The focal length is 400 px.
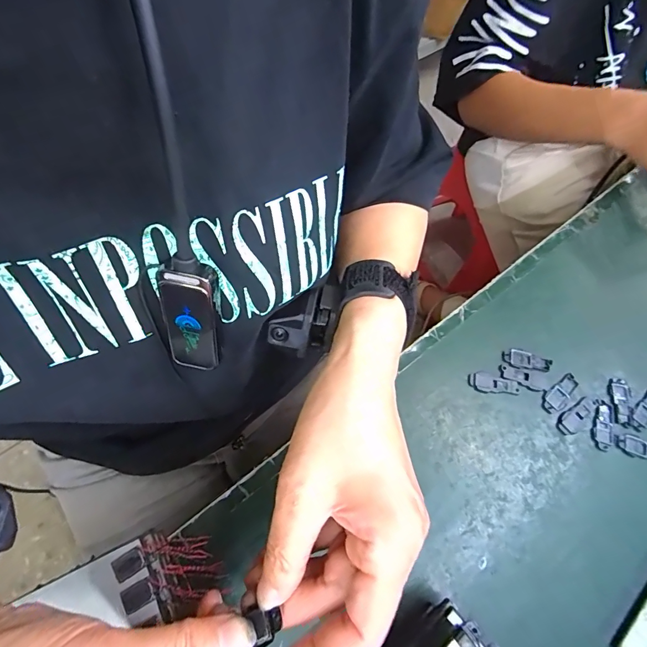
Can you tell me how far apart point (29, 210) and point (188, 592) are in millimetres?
225

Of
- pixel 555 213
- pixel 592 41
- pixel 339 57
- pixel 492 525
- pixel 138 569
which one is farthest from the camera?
pixel 555 213

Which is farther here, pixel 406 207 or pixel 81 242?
pixel 406 207

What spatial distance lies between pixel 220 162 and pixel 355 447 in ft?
0.456

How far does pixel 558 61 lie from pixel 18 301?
67.7cm

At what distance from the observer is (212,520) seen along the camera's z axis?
274 mm

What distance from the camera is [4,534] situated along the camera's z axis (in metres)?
0.184

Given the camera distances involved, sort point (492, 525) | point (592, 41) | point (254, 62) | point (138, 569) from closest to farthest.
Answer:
point (254, 62) → point (138, 569) → point (492, 525) → point (592, 41)

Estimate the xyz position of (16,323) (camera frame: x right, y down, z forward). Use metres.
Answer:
(-0.136, 0.000, 0.176)

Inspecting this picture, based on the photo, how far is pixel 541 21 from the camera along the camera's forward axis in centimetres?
47.2

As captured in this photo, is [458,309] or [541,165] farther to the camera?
[541,165]

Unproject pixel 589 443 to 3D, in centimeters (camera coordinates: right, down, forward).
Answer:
(21.0, 9.4, 31.2)

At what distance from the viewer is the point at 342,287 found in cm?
27.3

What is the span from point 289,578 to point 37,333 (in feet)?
0.529

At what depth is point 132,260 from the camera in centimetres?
18.3

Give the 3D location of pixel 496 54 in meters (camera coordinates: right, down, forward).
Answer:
(0.222, -0.346, 0.508)

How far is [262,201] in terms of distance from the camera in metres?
0.191

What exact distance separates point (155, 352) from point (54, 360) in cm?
4.7

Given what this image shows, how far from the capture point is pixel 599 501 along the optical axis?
11.74 inches

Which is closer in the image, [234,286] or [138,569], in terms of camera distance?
[234,286]

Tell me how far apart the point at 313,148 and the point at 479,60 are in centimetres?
46.0

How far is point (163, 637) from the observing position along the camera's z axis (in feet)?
0.531

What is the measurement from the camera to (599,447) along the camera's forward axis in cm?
31.1
